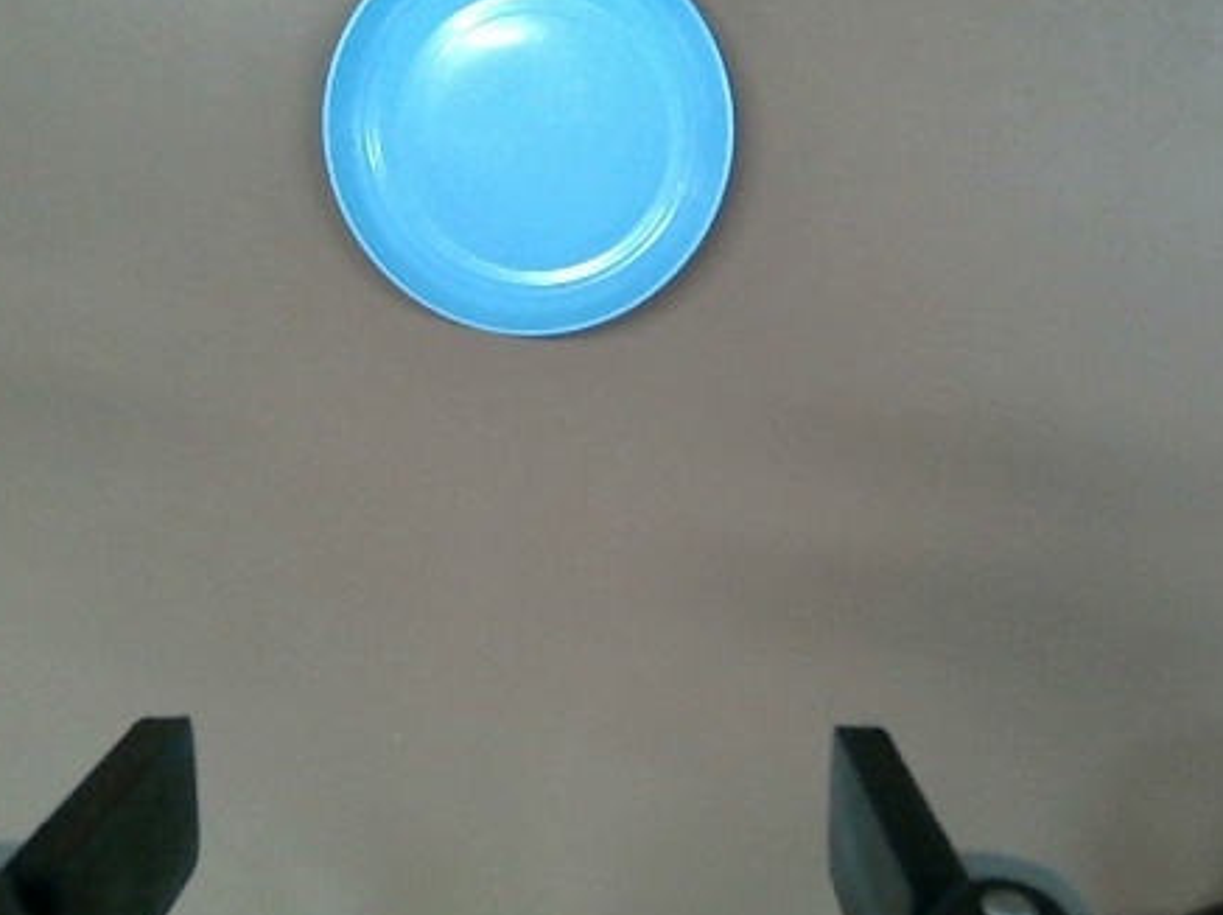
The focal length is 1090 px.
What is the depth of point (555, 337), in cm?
56.6
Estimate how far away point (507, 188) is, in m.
0.545
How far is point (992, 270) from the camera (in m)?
0.549
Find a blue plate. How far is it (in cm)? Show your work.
Location: (530, 124)
Edge pixels: (344, 219), (712, 35)
Apparent span = sqrt((712 - 344)^2 + (219 - 35)^2) = 411 px
Real span ≈ 20.1 cm
Distance = focal length * real span / apparent span = 1090 * 20.1 / 411 = 53.3 cm
